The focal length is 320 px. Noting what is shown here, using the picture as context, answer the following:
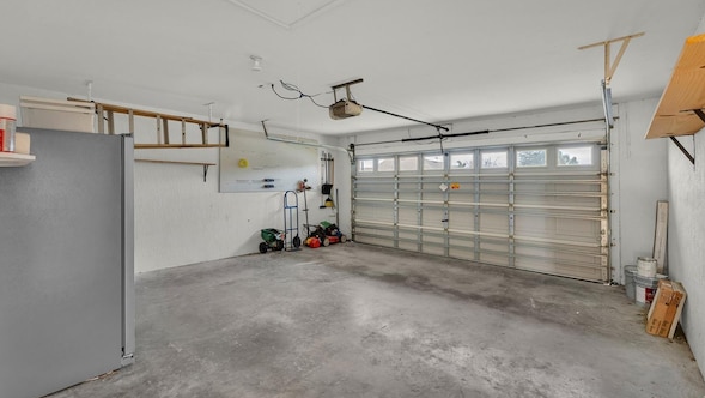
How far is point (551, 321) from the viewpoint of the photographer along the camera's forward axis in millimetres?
3447

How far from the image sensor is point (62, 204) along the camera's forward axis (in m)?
2.26

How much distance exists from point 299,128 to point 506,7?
18.4 feet

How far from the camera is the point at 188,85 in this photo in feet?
13.4

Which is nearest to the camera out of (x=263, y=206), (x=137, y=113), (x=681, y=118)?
(x=681, y=118)

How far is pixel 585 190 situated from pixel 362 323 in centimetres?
422

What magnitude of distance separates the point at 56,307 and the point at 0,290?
312 millimetres

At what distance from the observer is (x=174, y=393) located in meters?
2.28

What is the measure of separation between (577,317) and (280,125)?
5932mm

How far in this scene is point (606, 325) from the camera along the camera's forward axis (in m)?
3.36

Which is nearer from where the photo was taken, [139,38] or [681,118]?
[681,118]

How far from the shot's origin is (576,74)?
3.62 metres

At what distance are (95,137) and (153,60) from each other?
1290 millimetres

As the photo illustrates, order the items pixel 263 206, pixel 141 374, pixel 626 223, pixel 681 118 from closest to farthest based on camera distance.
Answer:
pixel 681 118 < pixel 141 374 < pixel 626 223 < pixel 263 206

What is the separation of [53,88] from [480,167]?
6731 mm

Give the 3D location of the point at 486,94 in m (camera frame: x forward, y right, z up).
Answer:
(4.43, 1.85, 1.45)

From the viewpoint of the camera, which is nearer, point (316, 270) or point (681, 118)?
point (681, 118)

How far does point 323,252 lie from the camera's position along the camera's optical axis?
704 cm

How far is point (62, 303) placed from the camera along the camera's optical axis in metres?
2.26

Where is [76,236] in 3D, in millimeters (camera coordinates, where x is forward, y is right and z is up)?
(2318, -1979, -268)

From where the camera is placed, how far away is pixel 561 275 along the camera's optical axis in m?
5.33

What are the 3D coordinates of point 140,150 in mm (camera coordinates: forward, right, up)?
(5200, -3417, 785)

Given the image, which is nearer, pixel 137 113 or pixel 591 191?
pixel 137 113
